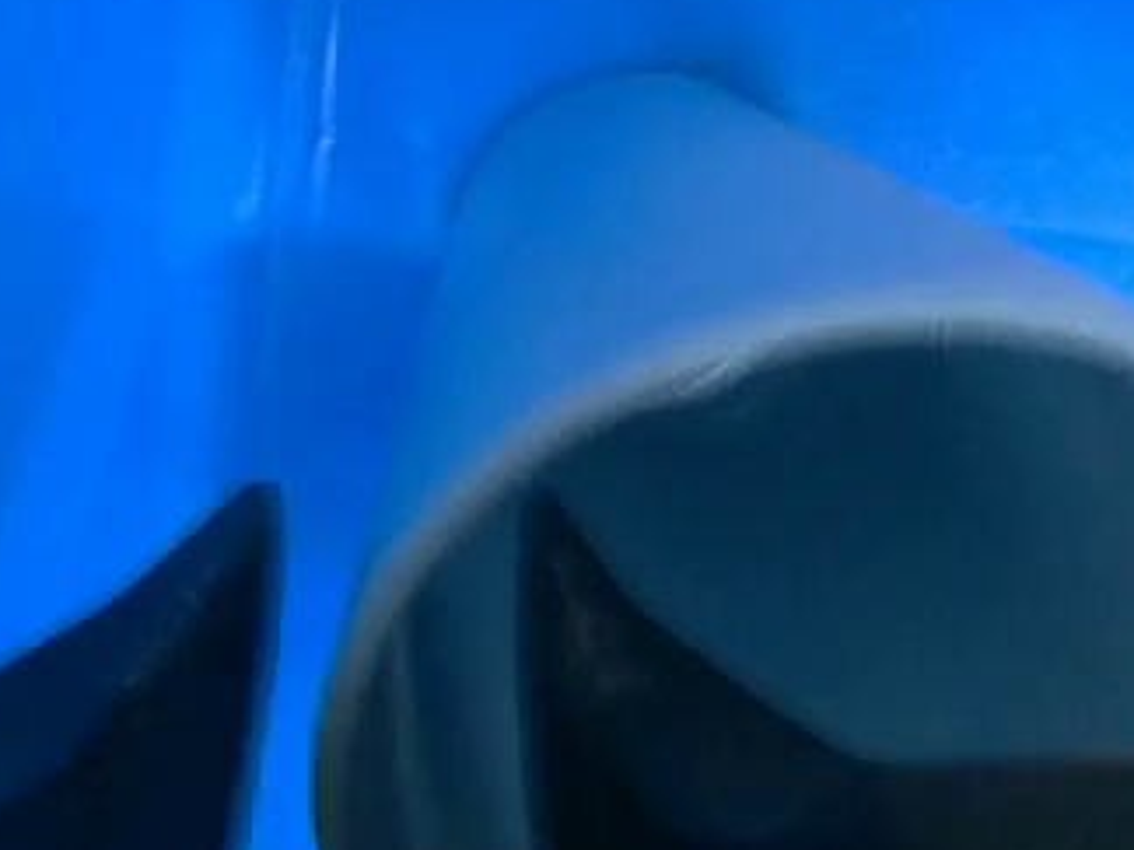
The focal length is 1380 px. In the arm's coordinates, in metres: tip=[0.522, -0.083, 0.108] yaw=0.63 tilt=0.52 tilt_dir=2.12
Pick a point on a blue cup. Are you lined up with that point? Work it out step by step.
Blue cup: at (904, 515)
Going straight down, the gripper lands at: (392, 505)
Error right in the image ≈ 0.067 m
Error up in the image ≈ -0.014 m
Image right, in the arm's axes = (cos(yaw), sin(yaw)) = (cos(0.63), sin(0.63)) = (0.808, 0.589)
Image up, in the arm's axes = (-sin(yaw), cos(yaw)) = (-0.589, 0.808)
Move = error right · image right + error up · image up = 0.067 · (0.808, 0.589) + (-0.014) · (-0.589, 0.808) = (0.062, 0.028) m
New position = tip + move = (0.522, -0.083) + (0.062, 0.028) = (0.584, -0.055) m
Length of the move = √(0.062² + 0.028²) = 0.068 m
Lined up (within 0.02 m)? 0.068 ≥ 0.02, so no
